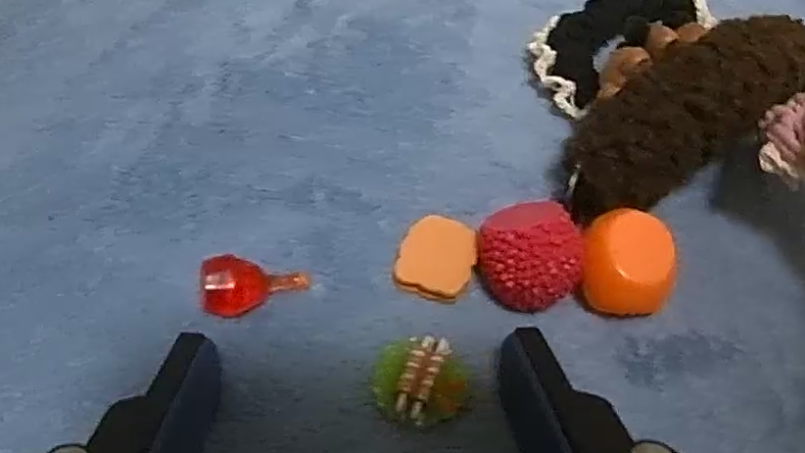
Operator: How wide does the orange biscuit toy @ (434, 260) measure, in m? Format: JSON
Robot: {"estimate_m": 0.018}
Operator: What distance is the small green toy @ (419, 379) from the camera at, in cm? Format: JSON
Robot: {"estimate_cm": 11.8}
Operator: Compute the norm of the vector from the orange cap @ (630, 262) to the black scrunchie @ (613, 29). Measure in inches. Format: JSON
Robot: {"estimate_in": 3.9}
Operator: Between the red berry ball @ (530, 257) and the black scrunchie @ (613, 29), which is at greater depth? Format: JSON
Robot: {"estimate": "black scrunchie"}
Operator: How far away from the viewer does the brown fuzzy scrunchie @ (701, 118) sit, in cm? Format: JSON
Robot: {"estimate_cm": 13.4}
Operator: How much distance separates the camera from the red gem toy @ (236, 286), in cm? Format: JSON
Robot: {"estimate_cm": 13.2}
